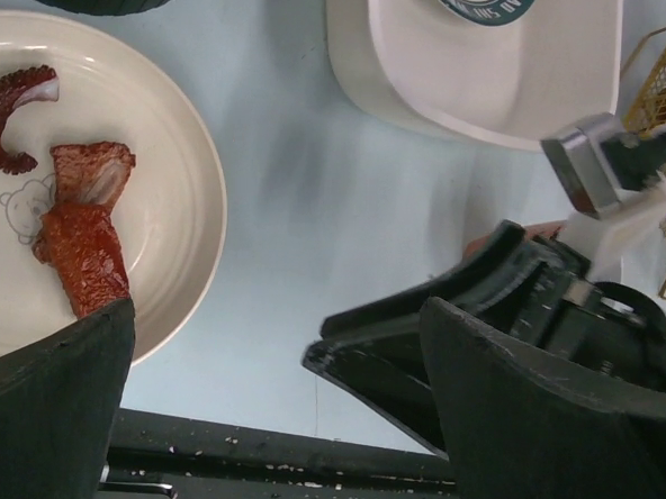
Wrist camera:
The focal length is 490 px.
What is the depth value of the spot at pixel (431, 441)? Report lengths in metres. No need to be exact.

0.22 m.

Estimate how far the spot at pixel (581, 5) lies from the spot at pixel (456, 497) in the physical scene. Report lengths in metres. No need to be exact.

0.46 m.

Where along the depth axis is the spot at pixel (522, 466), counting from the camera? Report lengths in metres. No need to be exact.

0.09 m.

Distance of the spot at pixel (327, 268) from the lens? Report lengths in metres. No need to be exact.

0.37 m.

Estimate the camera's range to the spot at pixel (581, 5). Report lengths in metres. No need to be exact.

0.46 m.

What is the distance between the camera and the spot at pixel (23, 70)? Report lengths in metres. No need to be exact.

0.25 m.

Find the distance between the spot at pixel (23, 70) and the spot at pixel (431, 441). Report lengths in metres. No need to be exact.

0.29 m.

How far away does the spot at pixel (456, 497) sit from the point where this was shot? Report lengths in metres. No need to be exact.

0.45 m.

